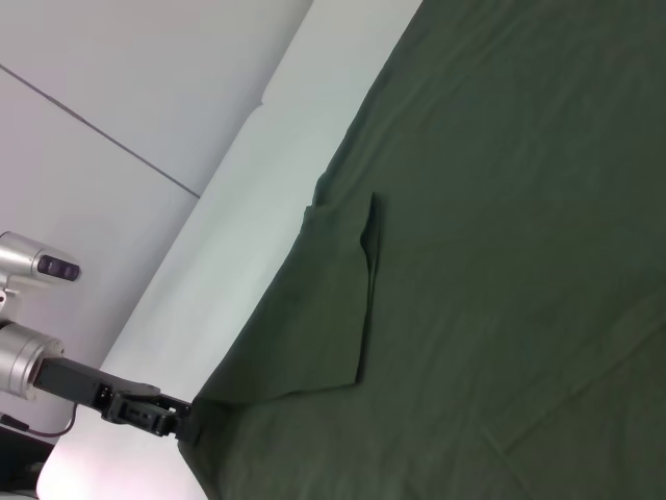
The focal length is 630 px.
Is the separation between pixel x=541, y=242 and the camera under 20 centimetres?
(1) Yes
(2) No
2
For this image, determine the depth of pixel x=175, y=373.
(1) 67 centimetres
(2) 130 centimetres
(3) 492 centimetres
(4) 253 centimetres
1
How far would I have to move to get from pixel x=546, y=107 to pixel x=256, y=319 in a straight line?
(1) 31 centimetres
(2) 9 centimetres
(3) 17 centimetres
1
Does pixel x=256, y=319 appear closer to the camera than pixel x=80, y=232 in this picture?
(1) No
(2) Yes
2
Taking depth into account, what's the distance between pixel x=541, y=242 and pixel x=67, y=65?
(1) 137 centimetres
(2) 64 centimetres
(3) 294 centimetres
2
